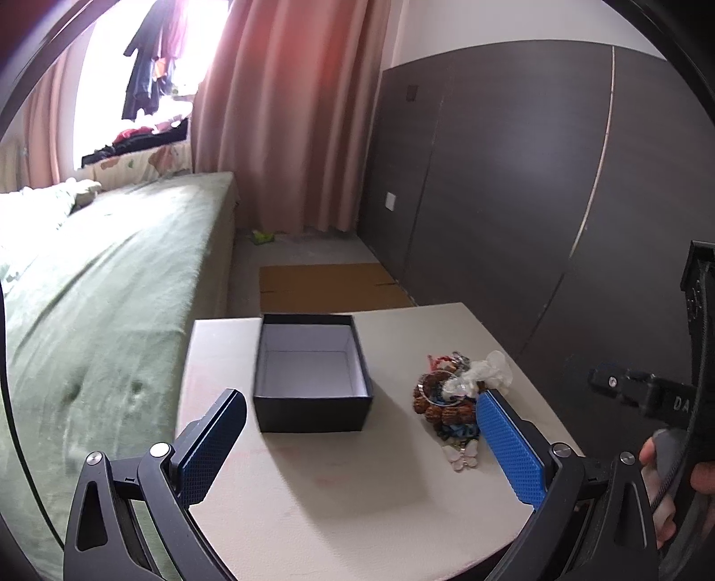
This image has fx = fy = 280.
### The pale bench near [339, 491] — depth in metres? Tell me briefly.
0.204 m.

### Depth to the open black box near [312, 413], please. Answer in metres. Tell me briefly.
Around 0.229 m.

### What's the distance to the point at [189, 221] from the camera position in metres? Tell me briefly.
Around 0.664 m.

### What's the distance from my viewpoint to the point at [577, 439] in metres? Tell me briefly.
0.501 m or so.

